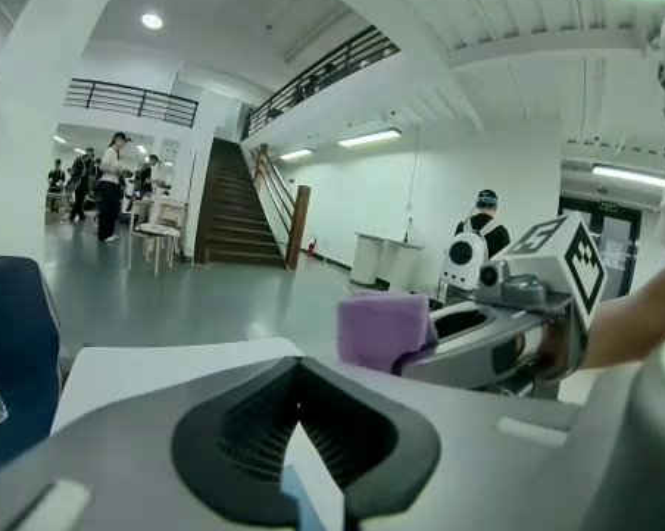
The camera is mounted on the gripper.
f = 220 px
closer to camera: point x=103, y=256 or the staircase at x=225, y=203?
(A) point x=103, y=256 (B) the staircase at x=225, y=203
(A) point x=103, y=256
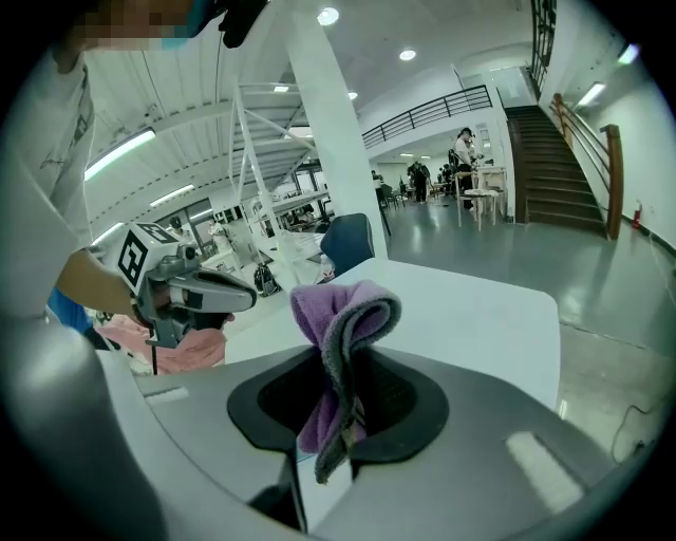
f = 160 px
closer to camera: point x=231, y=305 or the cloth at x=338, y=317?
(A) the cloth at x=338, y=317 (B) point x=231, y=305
(A) the cloth at x=338, y=317
